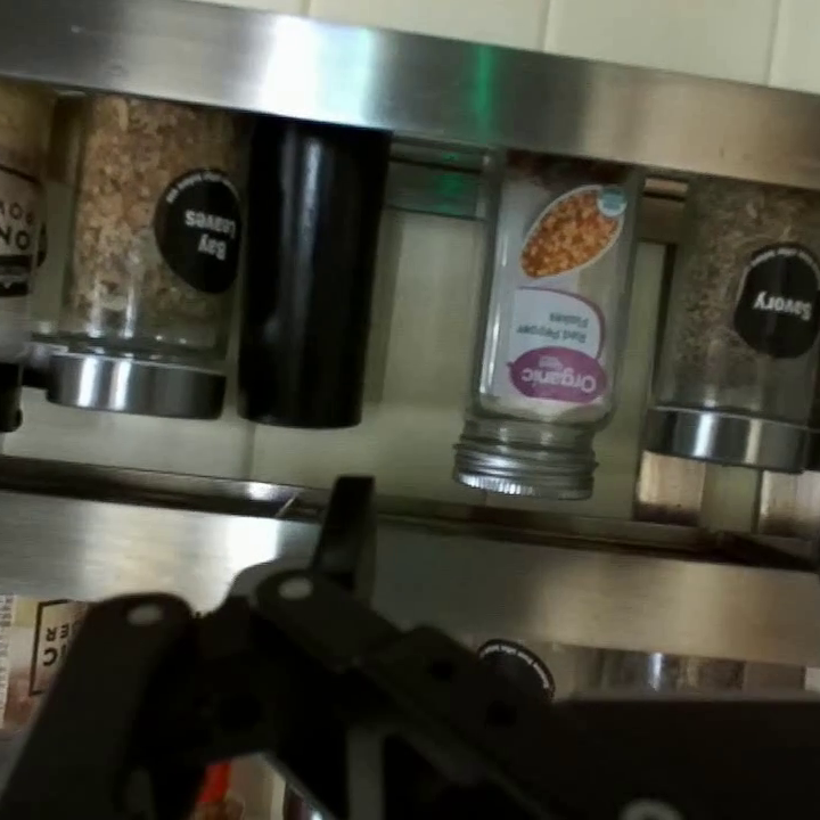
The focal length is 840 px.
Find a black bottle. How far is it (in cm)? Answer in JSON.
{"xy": [312, 275], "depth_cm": 22.5}
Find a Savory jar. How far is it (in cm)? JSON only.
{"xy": [745, 308], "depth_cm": 22.6}
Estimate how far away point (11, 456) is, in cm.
27.7
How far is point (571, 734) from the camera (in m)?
0.079
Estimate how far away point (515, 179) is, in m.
0.226
